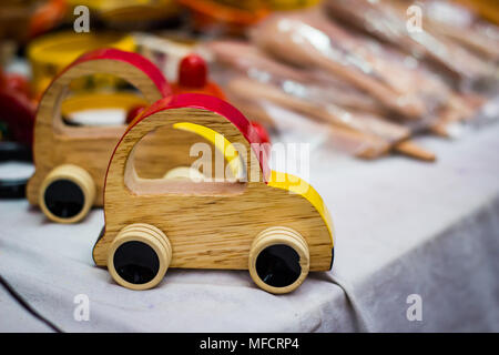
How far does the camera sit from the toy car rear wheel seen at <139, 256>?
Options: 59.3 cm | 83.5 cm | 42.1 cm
42.1 cm
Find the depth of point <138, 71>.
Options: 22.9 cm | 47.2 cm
47.2 cm
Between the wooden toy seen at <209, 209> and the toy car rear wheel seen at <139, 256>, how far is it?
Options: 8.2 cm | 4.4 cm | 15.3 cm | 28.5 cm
4.4 cm
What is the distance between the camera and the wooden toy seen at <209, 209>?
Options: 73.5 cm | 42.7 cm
42.7 cm
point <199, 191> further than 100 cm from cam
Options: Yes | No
No
